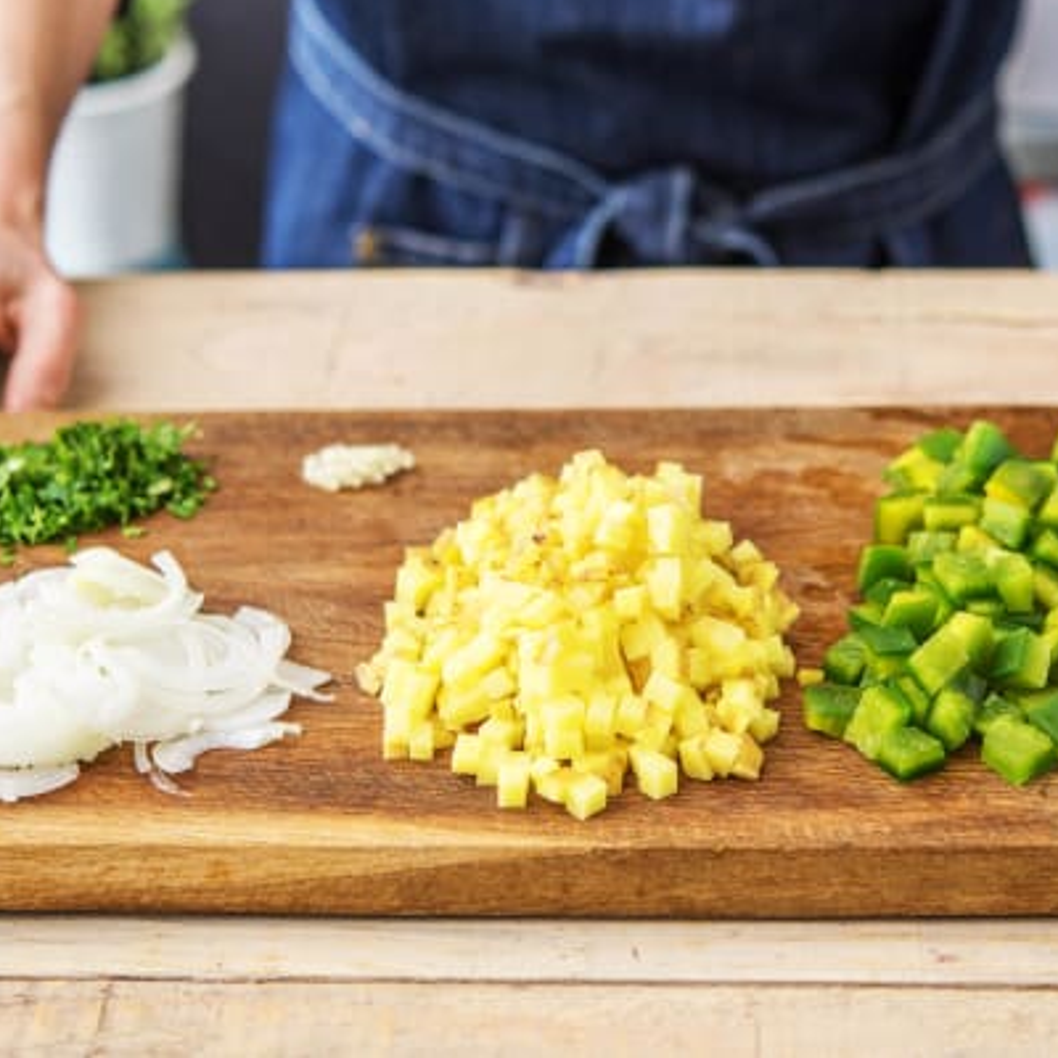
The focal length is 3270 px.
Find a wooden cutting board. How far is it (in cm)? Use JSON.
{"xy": [548, 858], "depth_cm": 81.4}
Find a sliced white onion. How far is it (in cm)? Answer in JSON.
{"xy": [80, 681], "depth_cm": 84.6}
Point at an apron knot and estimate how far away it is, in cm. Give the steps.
Position in the image: (665, 223)
Endpoints: (569, 231), (757, 231)
Apparent size = 757 - 569 = 188 px
Real size ≈ 6.9 cm
Distance from the camera = focal length · real size / apparent size = 3270 · 6.9 / 188 = 120.0 cm
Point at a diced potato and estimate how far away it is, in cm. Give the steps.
Position in the image: (585, 641)
Endpoints: (358, 673), (792, 620)
Apparent size = √((792 - 358)² + (673 - 620)²) = 437 px
Real size ≈ 11.3 cm
Distance from the camera = focal length · real size / apparent size = 3270 · 11.3 / 437 = 84.6 cm
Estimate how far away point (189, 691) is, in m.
0.859
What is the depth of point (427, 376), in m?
1.062
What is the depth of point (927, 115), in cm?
122.3
